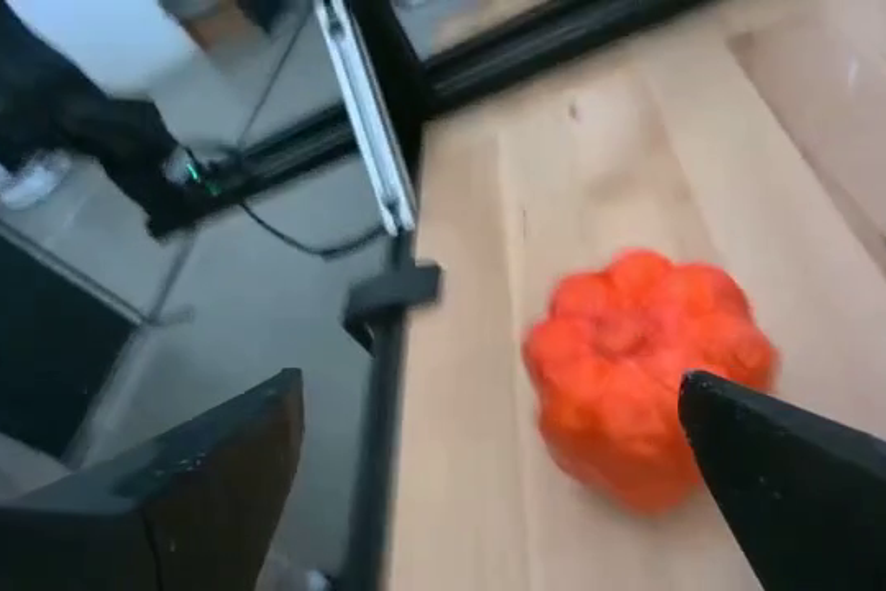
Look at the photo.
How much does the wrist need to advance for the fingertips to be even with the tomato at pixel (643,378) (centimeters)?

3.5

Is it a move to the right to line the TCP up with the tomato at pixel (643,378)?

yes

